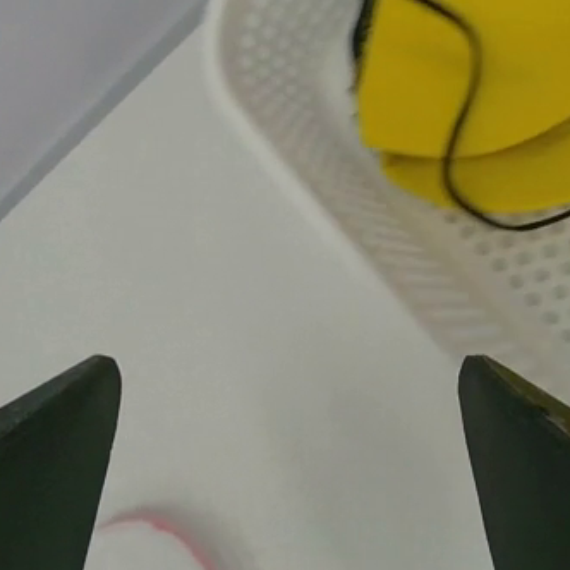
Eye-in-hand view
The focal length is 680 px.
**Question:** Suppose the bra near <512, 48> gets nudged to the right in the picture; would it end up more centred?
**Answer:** No.

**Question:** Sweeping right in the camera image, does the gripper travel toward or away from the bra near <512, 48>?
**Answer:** Toward.

